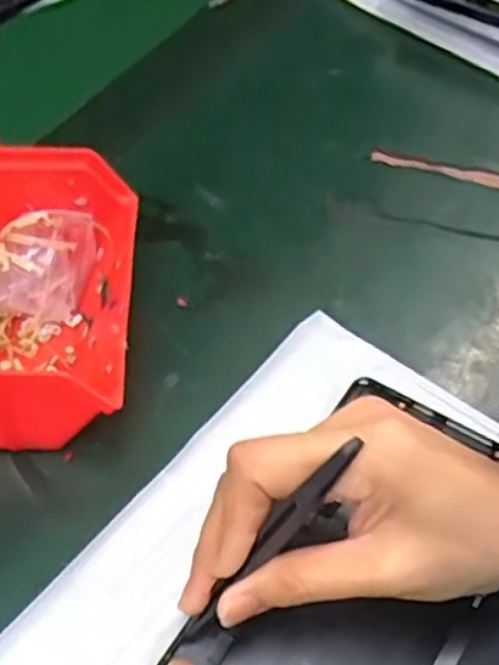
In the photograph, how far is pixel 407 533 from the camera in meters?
0.233

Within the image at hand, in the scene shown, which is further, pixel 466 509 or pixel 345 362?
pixel 345 362

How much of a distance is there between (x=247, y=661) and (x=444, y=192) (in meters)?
0.279

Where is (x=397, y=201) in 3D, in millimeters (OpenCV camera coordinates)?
(78, -65, 433)

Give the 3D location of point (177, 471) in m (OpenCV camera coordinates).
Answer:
(-0.031, 0.060, 0.316)

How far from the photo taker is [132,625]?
0.275m

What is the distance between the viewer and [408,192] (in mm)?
437

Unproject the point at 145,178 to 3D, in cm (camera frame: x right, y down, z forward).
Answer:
(-5.8, -7.9, 43.2)

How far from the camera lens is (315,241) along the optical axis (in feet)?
1.354

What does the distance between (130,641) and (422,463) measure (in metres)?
0.134

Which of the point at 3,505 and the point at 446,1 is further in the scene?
the point at 446,1

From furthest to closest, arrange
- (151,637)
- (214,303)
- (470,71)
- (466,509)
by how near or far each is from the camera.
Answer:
(470,71) → (214,303) → (151,637) → (466,509)

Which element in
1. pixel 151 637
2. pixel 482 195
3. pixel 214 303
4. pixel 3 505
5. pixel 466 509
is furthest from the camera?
pixel 482 195

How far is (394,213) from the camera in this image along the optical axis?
0.428m

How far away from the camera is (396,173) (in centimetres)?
44.5

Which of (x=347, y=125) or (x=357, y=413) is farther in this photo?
(x=347, y=125)

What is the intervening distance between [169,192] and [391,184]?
0.121 meters

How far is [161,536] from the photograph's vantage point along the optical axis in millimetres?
295

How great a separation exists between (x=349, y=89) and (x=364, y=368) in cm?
21.2

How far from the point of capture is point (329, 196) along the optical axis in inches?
17.03

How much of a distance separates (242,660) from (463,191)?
28.3cm

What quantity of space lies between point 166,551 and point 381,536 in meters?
0.098

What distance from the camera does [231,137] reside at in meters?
0.456
